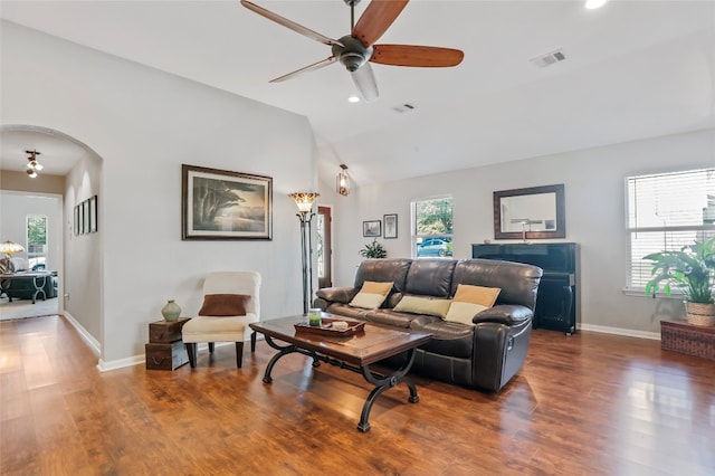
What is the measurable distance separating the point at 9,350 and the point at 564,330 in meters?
6.91

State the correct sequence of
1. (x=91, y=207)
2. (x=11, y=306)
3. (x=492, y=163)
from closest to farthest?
(x=91, y=207)
(x=492, y=163)
(x=11, y=306)

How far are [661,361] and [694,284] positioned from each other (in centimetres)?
99

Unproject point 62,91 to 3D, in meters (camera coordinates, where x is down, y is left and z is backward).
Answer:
(-1.38, 2.77, -3.29)

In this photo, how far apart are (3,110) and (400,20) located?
347 cm

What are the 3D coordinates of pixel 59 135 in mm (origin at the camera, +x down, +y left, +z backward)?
(-971, 2828, -3342)

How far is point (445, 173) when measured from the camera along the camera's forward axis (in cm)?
641

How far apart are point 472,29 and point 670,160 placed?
3247mm

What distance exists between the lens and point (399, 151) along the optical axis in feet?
20.1

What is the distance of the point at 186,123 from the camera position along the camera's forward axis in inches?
160

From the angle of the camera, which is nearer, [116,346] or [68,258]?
[116,346]

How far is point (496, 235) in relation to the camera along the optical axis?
5.72m

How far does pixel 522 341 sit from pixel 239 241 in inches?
134

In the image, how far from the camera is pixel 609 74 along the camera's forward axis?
3.69 meters

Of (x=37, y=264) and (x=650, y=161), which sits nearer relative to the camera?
(x=650, y=161)

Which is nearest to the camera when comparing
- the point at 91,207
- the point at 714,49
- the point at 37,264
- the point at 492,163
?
the point at 714,49

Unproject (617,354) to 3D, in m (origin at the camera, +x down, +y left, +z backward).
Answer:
(1.26, -2.80, -3.80)

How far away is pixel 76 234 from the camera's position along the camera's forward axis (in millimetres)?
5250

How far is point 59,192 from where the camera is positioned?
251 inches

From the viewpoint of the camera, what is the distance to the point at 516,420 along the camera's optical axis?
2.42 meters

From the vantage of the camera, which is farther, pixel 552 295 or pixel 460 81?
pixel 552 295

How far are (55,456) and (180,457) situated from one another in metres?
0.75

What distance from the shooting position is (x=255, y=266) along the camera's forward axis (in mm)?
4656
